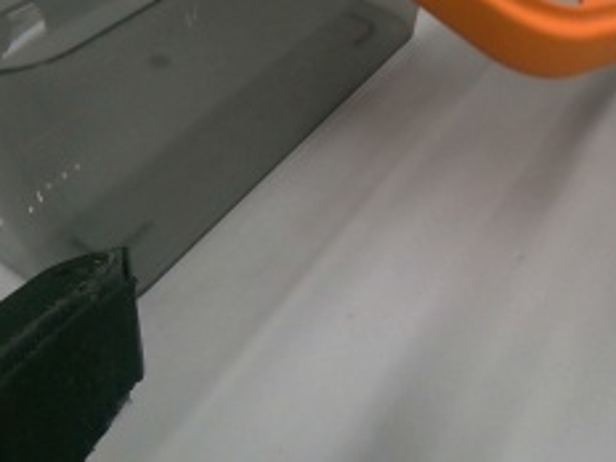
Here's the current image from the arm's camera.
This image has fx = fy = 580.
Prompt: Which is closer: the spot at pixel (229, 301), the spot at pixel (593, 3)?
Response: the spot at pixel (593, 3)

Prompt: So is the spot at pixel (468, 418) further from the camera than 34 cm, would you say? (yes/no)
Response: no

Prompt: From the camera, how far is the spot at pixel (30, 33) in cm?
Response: roughly 28.6 cm

